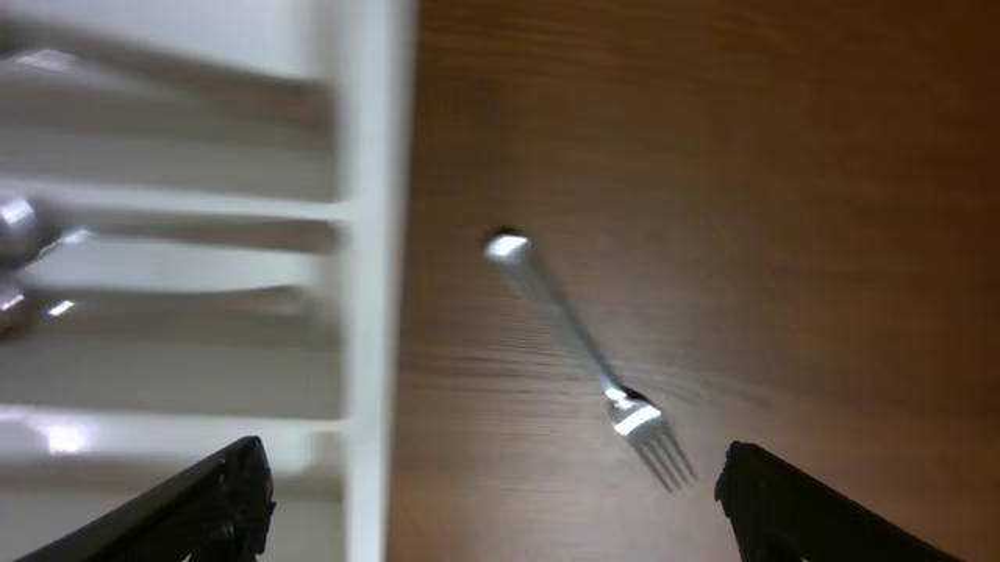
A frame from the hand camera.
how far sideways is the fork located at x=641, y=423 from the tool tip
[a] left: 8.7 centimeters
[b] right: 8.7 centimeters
[b]
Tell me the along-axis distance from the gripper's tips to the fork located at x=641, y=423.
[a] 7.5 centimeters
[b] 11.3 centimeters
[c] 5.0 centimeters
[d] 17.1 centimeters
[d]
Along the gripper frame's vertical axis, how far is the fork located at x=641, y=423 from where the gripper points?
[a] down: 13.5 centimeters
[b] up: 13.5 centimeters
[a]
